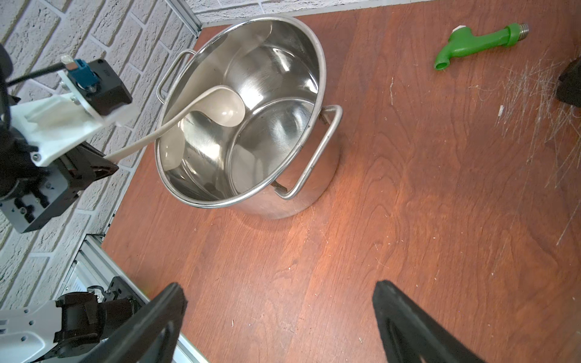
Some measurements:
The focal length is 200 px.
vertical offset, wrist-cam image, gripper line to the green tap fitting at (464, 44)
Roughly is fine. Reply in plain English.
In the tool frame, the up-or-down offset from the tool line to the green tap fitting at (464, 44) is 12 cm up.

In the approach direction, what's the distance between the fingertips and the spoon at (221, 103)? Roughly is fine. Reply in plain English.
The along-axis distance from the fingertips to the spoon at (221, 103) works out to 33 cm.

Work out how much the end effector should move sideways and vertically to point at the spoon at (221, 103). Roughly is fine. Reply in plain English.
In the plane at right angles to the fingers, the tool must move to align with the spoon at (221, 103) by 11 cm to the left and 3 cm up.

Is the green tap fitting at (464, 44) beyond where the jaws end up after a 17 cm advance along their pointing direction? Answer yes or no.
Yes.

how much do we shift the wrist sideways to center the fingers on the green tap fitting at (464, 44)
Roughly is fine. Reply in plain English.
Compared with the fingertips, the green tap fitting at (464, 44) sits off to the side by 28 cm to the right.

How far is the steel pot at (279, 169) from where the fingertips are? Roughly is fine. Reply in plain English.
Distance from the claw tips to the steel pot at (279, 169) is estimated at 14 cm.

